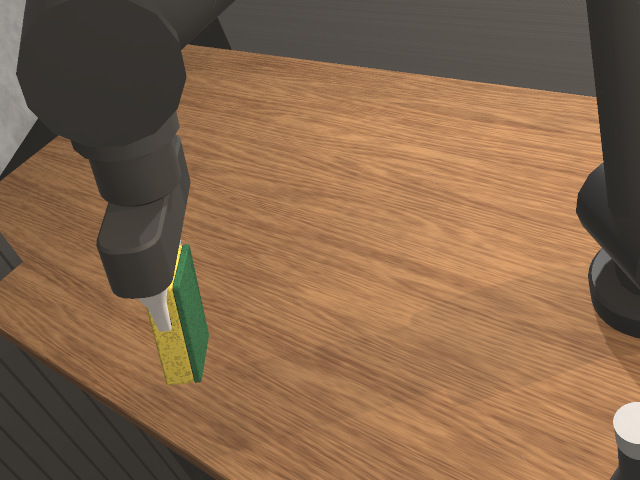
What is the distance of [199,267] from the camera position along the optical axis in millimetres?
1119

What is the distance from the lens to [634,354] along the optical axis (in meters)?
0.790

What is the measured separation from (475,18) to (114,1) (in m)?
0.966

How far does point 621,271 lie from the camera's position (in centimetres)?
79.7

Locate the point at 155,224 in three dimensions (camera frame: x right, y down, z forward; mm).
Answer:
(-116, -11, 569)

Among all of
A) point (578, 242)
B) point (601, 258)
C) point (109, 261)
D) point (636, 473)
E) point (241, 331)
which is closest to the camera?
point (636, 473)

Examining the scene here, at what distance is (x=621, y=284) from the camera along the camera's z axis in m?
0.811

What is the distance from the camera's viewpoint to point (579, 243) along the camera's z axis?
0.922m

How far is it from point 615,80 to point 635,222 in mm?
146

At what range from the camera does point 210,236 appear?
45.86 inches

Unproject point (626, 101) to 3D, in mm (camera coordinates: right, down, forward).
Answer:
(247, -112, 651)

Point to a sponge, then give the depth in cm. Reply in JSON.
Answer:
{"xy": [186, 326], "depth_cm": 66.1}

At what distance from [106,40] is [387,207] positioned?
641mm

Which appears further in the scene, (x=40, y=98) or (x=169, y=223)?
(x=169, y=223)

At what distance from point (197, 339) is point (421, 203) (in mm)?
462

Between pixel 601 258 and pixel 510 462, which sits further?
pixel 601 258

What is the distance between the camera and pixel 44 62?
0.484 meters

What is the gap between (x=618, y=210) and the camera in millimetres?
740
